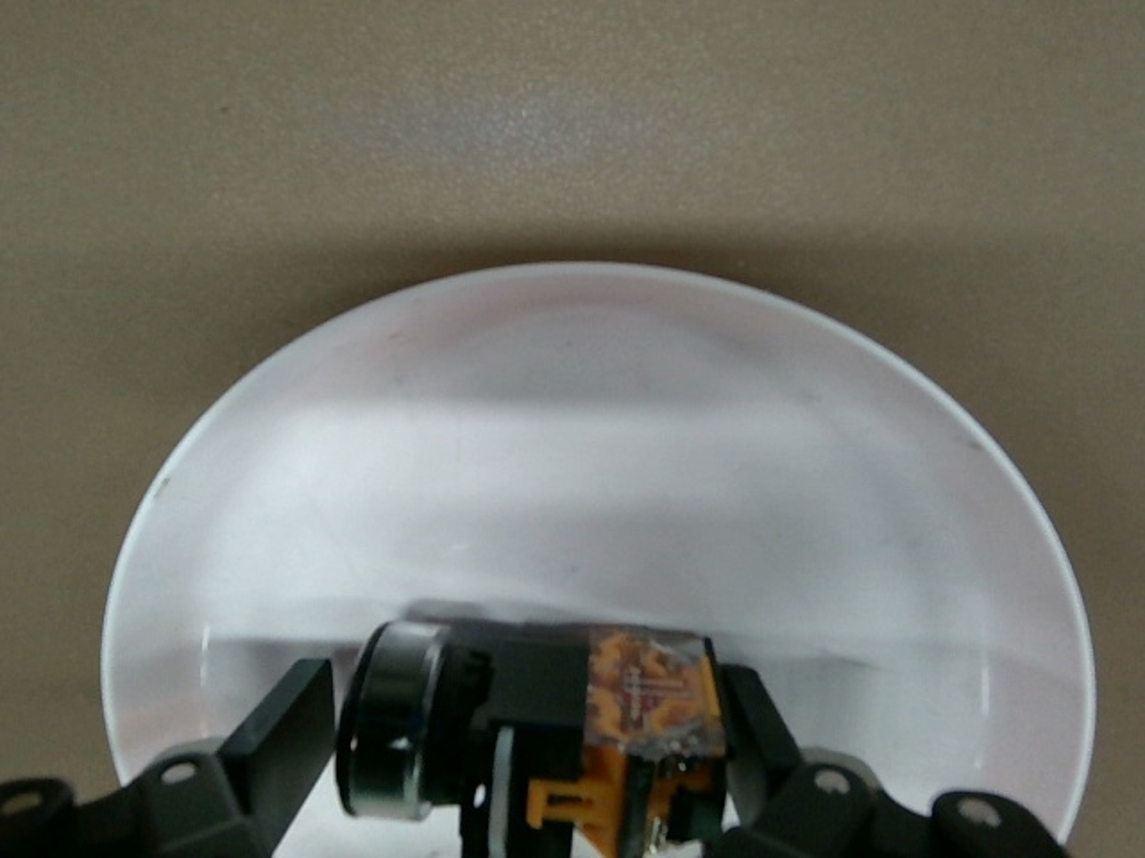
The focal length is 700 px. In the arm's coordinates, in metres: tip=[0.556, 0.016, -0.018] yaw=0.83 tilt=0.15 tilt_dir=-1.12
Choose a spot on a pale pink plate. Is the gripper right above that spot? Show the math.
Pale pink plate: at (591, 412)
Spot straight below the gripper: (531, 683)
Offset right in the image: about 0.015 m
Offset up in the image: about 0.071 m
Image right, in the arm's axes = (cos(yaw), sin(yaw)) = (cos(0.83), sin(0.83)) = (0.675, 0.738)
Image up, in the arm's axes = (-sin(yaw), cos(yaw)) = (-0.738, 0.675)
Move = offset right * image right + offset up * image up = 0.015 * (0.675, 0.738) + 0.071 * (-0.738, 0.675) = (-0.042, 0.059) m
New position = tip + move = (0.556, 0.016) + (-0.042, 0.059) = (0.514, 0.075) m
Length of the move = sqrt((-0.042)^2 + 0.059^2) = 0.072 m
Lined up (within 0.02 m)? 0.072 >= 0.02, so no
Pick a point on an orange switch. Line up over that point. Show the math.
Orange switch: at (591, 717)
Spot straight below the gripper: (531, 683)
Offset right in the image: about 0.015 m
Offset up in the image: about 0.023 m (measured in the arm's xy plane; from this camera angle, the point appears below the landing spot)
Image right, in the arm's axes = (cos(yaw), sin(yaw)) = (cos(0.83), sin(0.83)) = (0.675, 0.738)
Image up, in the arm's axes = (-sin(yaw), cos(yaw)) = (-0.738, 0.675)
Move = offset right * image right + offset up * image up = 0.015 * (0.675, 0.738) + 0.023 * (-0.738, 0.675) = (-0.007, 0.027) m
New position = tip + move = (0.556, 0.016) + (-0.007, 0.027) = (0.549, 0.043) m
Length of the move = sqrt((-0.007)^2 + 0.027^2) = 0.028 m
Lined up before moving (within 0.02 m)? 0.028 >= 0.02, so no
